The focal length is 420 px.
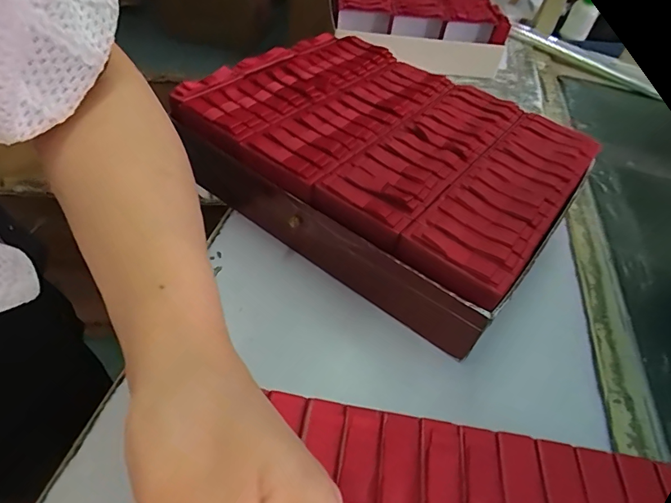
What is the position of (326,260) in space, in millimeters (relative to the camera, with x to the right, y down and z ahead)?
(-9, 9, 418)

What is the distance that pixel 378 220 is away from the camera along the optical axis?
349mm

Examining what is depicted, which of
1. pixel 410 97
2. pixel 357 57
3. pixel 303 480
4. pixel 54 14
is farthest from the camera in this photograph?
pixel 357 57

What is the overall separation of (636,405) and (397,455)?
26.6 centimetres

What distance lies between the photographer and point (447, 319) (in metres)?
0.349

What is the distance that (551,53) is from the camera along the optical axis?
0.807 metres

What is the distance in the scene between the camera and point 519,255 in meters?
0.331

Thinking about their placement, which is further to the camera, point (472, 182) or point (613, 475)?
point (472, 182)

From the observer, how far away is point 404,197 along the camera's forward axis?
0.366 meters

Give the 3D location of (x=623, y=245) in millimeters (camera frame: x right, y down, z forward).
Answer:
(338, -8, 495)

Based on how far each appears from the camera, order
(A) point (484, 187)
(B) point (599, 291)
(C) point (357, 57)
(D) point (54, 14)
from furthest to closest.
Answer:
1. (C) point (357, 57)
2. (B) point (599, 291)
3. (A) point (484, 187)
4. (D) point (54, 14)

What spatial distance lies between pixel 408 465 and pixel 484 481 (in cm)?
3.9

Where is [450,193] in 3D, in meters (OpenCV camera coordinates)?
(0.102, -0.052, 0.377)

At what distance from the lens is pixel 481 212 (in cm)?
35.8

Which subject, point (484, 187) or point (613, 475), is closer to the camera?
point (613, 475)

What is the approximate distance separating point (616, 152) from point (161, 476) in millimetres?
786

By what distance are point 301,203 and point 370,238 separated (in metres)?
0.075

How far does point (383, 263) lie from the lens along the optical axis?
365 millimetres

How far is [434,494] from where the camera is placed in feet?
0.684

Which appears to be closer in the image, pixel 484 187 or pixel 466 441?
pixel 466 441

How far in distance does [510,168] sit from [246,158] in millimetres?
253

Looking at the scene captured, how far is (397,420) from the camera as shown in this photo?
237 mm

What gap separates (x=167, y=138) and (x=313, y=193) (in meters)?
0.159
